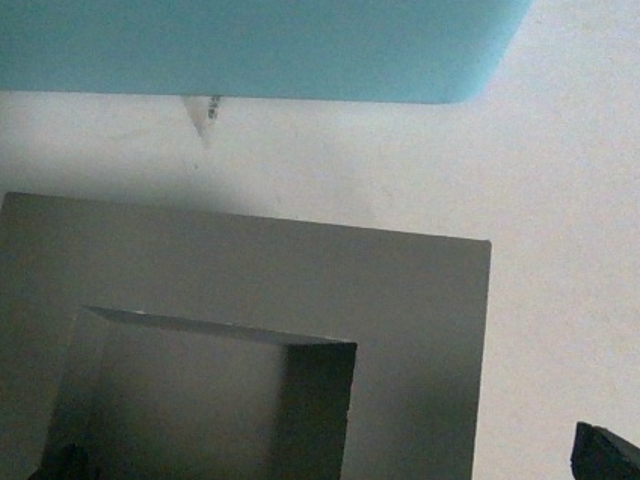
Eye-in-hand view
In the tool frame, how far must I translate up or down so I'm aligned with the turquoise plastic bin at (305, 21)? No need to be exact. Up 6 centimetres.
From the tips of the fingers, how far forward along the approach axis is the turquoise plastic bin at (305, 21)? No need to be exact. About 9 centimetres.
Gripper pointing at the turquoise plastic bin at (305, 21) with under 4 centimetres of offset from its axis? No.
